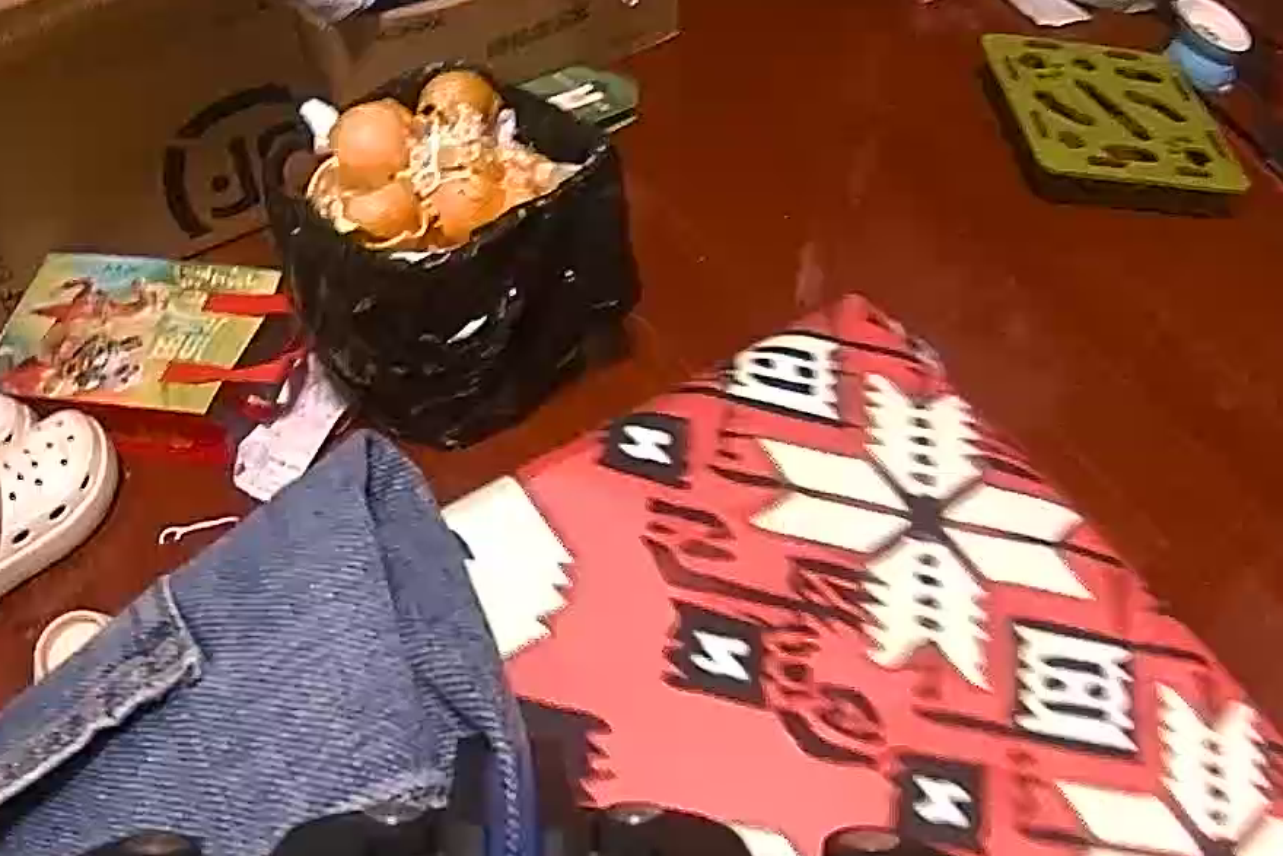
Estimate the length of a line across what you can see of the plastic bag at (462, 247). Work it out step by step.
Actual size ≈ 29.0 cm
Edge pixels: (305, 326), (620, 168)
Size in pixels = √((620 − 305)² + (326 − 168)²) = 352 px
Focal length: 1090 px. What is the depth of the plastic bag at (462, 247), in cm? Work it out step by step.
Depth = focal length × actual size / size in pixels = 1090 × 29.0 / 352 = 89.8 cm
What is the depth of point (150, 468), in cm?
95.7
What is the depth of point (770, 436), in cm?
31.6
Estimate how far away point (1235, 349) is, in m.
0.978
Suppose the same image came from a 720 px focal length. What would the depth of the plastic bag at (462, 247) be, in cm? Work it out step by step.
Depth = focal length × actual size / size in pixels = 720 × 29.0 / 352 = 59.3 cm
